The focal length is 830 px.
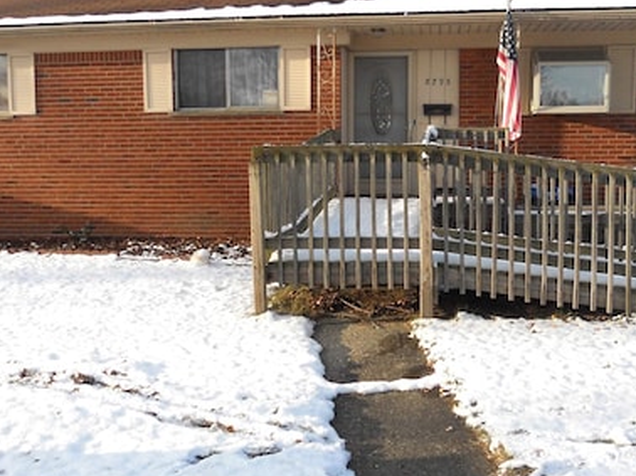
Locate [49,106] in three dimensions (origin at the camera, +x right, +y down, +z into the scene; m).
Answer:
(-3.76, -1.84, 11.76)

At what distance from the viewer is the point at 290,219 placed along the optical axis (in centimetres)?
763

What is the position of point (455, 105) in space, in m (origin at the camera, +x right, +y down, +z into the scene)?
(1.87, -1.81, 11.28)

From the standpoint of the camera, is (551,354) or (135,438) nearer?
(135,438)

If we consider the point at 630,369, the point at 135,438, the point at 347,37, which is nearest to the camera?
the point at 135,438

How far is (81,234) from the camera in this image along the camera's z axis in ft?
39.0

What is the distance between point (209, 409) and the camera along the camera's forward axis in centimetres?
495

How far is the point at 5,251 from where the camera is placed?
11.3 m

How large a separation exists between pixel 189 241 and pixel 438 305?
16.7 ft

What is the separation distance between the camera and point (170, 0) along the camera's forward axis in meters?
11.9

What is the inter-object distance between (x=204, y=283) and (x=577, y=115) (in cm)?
560

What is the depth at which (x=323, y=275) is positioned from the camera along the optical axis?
7.14m

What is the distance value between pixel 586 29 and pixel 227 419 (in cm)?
814

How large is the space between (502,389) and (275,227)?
111 inches

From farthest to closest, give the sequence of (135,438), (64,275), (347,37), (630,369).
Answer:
(347,37) > (64,275) > (630,369) > (135,438)

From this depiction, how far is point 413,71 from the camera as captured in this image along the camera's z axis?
450 inches

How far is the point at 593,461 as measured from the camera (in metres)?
4.14

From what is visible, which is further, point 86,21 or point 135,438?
point 86,21

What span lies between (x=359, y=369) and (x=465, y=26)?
242 inches

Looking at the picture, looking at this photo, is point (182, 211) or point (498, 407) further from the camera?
point (182, 211)

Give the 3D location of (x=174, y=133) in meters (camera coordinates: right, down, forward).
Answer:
(-1.99, -1.44, 11.56)

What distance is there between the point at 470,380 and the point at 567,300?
1777 millimetres

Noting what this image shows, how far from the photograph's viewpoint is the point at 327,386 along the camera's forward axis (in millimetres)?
5494
